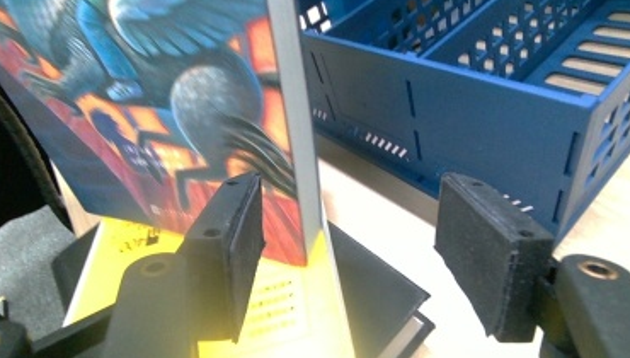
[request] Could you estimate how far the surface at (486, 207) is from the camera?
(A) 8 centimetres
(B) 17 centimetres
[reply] A
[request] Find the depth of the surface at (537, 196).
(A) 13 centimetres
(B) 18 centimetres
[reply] B
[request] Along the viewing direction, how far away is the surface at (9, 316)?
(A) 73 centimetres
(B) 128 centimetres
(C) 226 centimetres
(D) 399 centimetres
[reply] B
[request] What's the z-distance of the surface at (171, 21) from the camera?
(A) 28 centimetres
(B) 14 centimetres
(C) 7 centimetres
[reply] B
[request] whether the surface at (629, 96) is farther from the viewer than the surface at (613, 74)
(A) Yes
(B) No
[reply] B
